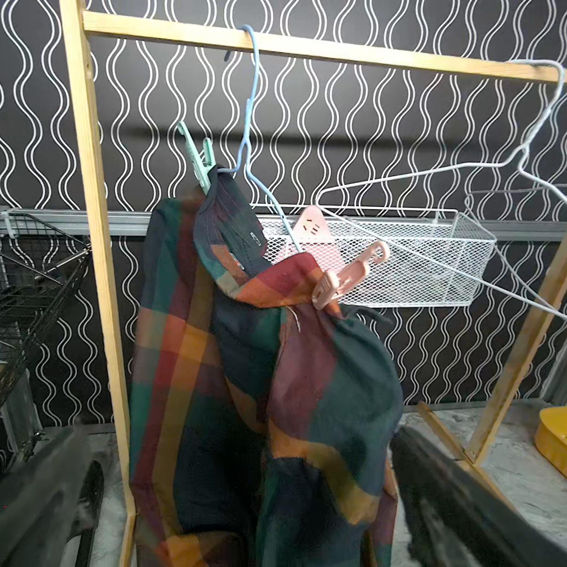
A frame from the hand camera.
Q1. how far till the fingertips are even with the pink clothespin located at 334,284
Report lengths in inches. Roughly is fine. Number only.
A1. 5

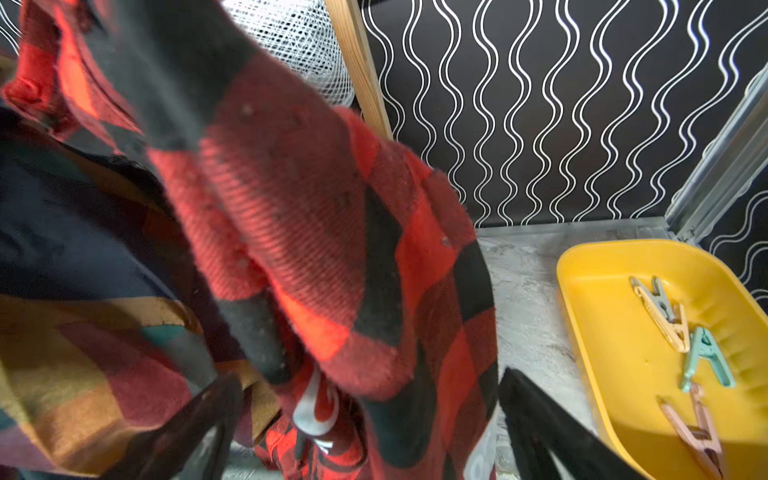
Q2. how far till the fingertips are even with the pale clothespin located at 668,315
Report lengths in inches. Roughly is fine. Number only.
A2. 8

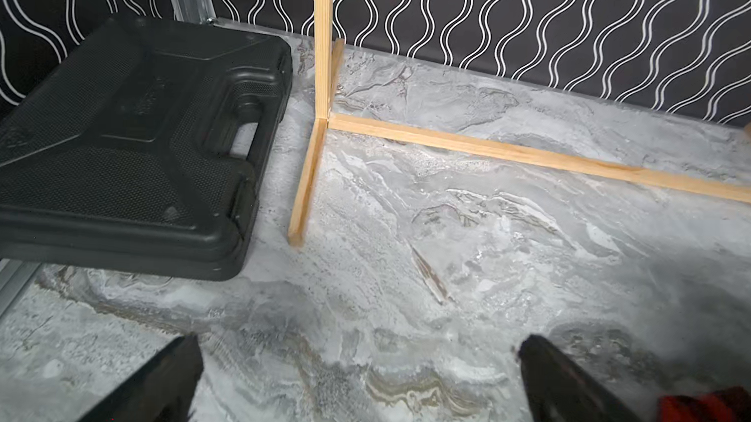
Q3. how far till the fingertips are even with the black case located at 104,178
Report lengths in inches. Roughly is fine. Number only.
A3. 5

